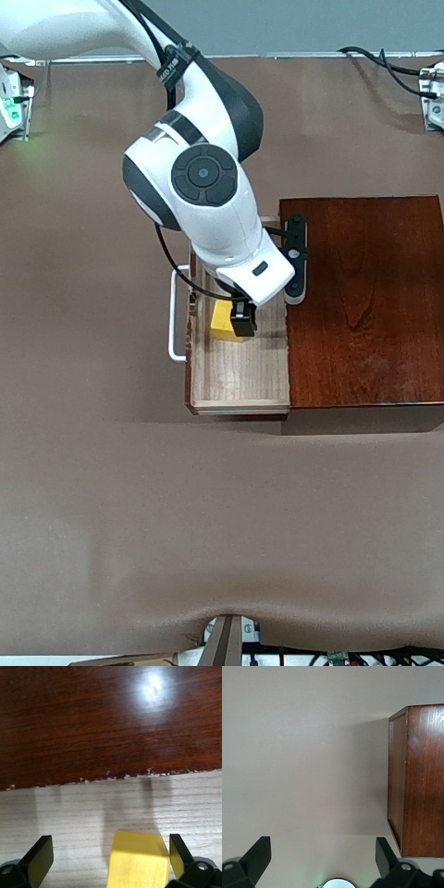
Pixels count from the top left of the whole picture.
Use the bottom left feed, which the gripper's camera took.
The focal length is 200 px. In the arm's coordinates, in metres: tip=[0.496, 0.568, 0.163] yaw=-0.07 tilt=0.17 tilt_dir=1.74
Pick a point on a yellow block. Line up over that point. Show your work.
Yellow block: pixel (139, 864)
Spot straight below the gripper: (115, 825)
Error right in the image ~ 0.022 m
Error up in the image ~ -0.019 m
Image right, in the arm's axes = (cos(yaw), sin(yaw)) = (cos(-0.07), sin(-0.07)) = (0.998, -0.070)
Image up, in the arm's axes = (-sin(yaw), cos(yaw)) = (0.070, 0.998)
Move = error right * image right + error up * image up = 0.022 * (0.998, -0.070) + (-0.019) * (0.070, 0.998) = (0.021, -0.021) m
Target = tip + move = (0.496, 0.568) + (0.021, -0.021) = (0.517, 0.547) m
Length of the move = sqrt(0.021**2 + (-0.021)**2) = 0.030 m
Lined up before moving (within 0.02 m)? 0.030 >= 0.02, so no
